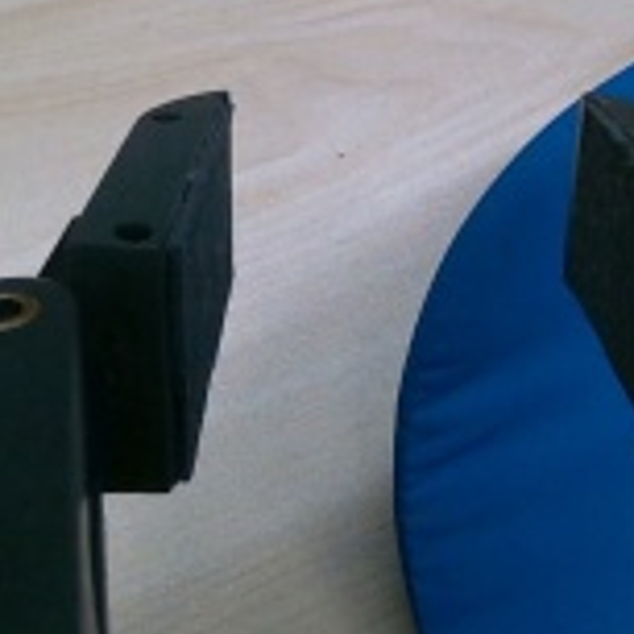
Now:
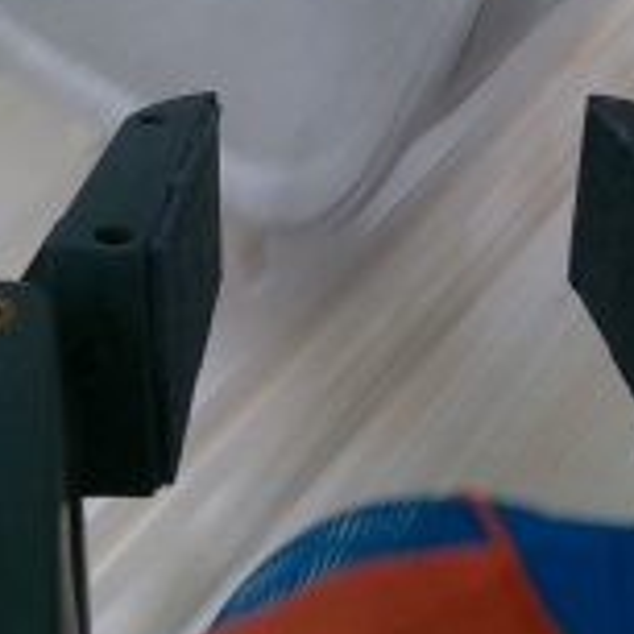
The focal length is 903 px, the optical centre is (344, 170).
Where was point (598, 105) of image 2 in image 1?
on the gripper
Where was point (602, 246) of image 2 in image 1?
on the gripper
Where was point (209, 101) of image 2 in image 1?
on the gripper
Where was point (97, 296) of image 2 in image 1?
on the gripper
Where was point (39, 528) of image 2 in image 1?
on the gripper
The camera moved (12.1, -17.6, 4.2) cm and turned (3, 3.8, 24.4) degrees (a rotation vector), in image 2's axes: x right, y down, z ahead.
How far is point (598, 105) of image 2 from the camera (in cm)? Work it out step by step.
Match in image 1: it moves with the camera, so can't triangulate
Estimated depth ≈ 11.1 cm
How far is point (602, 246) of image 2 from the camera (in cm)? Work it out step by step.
Match in image 1: it moves with the camera, so can't triangulate
Estimated depth ≈ 10.8 cm
